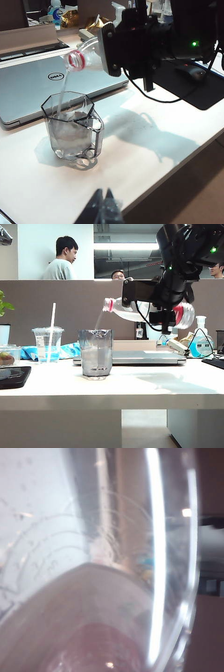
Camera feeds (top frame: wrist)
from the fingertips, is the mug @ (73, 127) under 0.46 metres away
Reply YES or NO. YES
